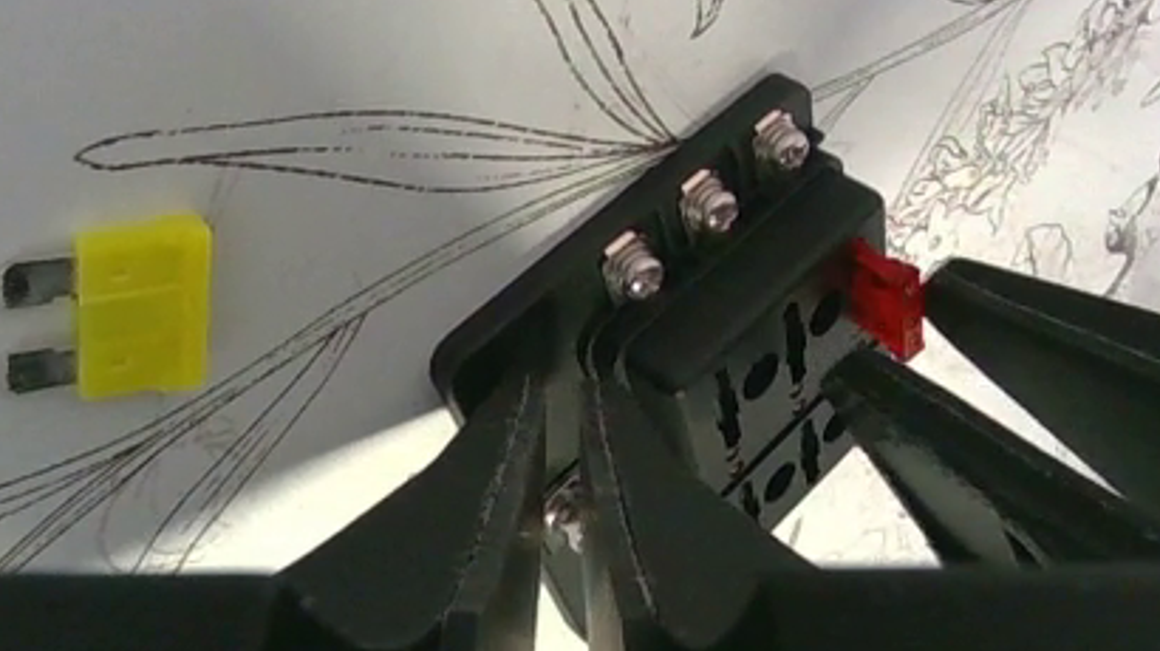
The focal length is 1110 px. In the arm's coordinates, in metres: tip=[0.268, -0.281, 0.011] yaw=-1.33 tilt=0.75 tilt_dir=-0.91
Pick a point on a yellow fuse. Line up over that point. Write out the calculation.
Yellow fuse: at (140, 273)
Going straight down, the gripper lands at: (517, 397)
Gap right in the picture ≈ -0.043 m
Gap up in the picture ≈ 0.037 m
Picture right, in the arm's axes = (cos(yaw), sin(yaw)) = (cos(-1.33), sin(-1.33)) = (0.238, -0.971)
Picture up, in the arm's axes = (-sin(yaw), cos(yaw)) = (0.971, 0.238)
Move = gap right × picture right + gap up × picture up = -0.043 × (0.238, -0.971) + 0.037 × (0.971, 0.238) = (0.026, 0.051) m
Goal = tip + move = (0.268, -0.281) + (0.026, 0.051) = (0.294, -0.230) m
Distance to move = √(0.026² + 0.051²) = 0.057 m
Lined up already (within 0.02 m)? 0.057 ≥ 0.02, so no
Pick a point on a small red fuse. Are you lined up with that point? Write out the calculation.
Small red fuse: at (886, 287)
Going straight down, the gripper lands at: (517, 397)
Gap right in the picture ≈ 0.053 m
Gap up in the picture ≈ 0.003 m
Picture right, in the arm's axes = (cos(yaw), sin(yaw)) = (cos(-1.33), sin(-1.33)) = (0.238, -0.971)
Picture up, in the arm's axes = (-sin(yaw), cos(yaw)) = (0.971, 0.238)
Move = gap right × picture right + gap up × picture up = 0.053 × (0.238, -0.971) + 0.003 × (0.971, 0.238) = (0.016, -0.051) m
Goal = tip + move = (0.268, -0.281) + (0.016, -0.051) = (0.284, -0.332) m
Distance to move = √(0.016² + (-0.051)²) = 0.053 m
Lined up (within 0.02 m)? 0.053 ≥ 0.02, so no
